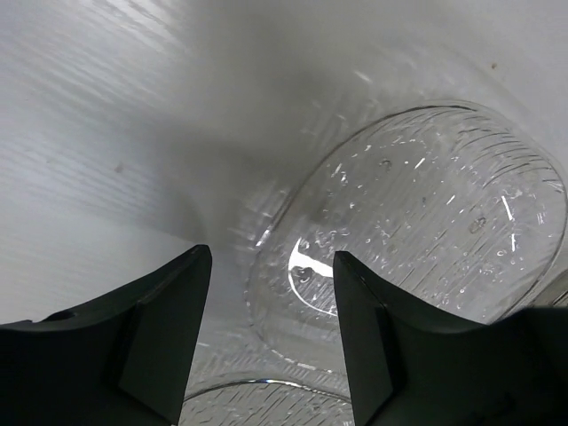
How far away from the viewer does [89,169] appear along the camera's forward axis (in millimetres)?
132

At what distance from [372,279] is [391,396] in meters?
0.041

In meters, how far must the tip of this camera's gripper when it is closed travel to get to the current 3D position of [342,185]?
0.043

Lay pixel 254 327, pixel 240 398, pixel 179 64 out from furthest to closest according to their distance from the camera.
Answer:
pixel 240 398
pixel 254 327
pixel 179 64

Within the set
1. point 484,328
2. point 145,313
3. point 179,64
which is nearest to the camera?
point 484,328

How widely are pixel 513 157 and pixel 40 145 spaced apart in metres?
0.197

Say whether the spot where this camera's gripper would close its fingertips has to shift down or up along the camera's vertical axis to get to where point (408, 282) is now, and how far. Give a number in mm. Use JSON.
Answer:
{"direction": "down", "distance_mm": 19}

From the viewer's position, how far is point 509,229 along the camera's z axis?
18.0 centimetres

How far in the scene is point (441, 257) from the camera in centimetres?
18.2

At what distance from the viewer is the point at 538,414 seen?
1.30 inches

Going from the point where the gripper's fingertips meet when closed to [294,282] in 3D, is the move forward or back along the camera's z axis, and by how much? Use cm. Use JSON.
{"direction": "forward", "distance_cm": 2.5}

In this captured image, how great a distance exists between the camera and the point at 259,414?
0.222 m

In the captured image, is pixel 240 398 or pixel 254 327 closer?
pixel 254 327

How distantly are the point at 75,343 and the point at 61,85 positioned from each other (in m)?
0.101

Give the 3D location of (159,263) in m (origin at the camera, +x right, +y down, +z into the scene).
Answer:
(-0.056, 0.021, 0.156)

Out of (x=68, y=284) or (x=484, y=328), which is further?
(x=68, y=284)

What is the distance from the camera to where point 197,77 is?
12.3 cm

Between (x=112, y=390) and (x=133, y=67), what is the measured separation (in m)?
0.101

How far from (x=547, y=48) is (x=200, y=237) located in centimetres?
16.1

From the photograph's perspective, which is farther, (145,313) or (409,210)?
(409,210)

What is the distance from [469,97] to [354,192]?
0.198 feet

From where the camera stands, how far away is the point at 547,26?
133mm

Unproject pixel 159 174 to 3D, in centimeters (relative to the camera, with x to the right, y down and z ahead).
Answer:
(-4.9, -1.6, 13.7)

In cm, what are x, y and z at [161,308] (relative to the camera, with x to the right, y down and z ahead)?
(-3.1, 2.4, 8.9)

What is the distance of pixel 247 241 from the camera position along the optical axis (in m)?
0.158

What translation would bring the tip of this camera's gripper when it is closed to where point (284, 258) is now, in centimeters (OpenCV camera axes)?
(0.6, 0.4, 1.7)

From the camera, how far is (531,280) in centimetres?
20.2
